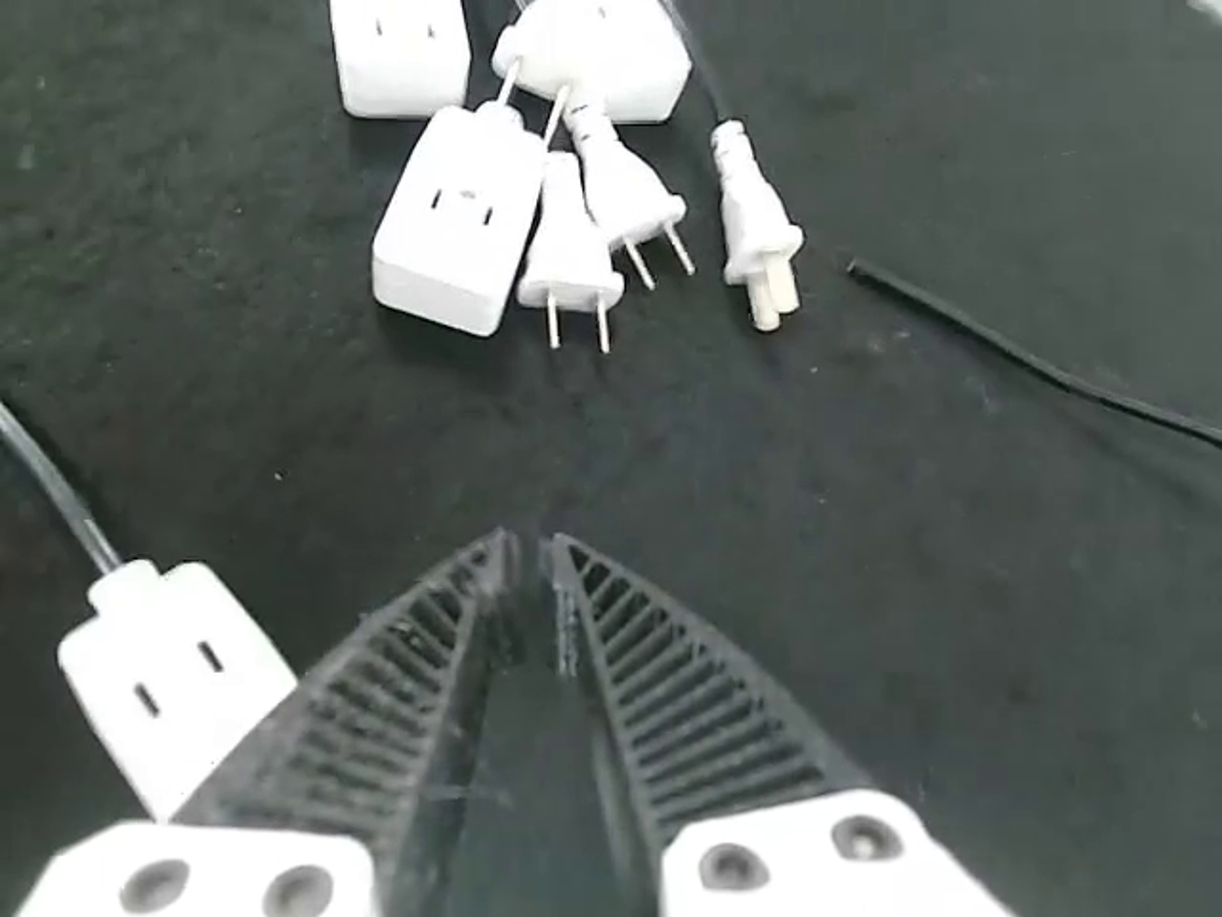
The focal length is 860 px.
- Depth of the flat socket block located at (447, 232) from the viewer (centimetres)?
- 19.1 centimetres
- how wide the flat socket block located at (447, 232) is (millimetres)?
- 31 millimetres
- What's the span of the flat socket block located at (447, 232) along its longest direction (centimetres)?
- 5.6 centimetres
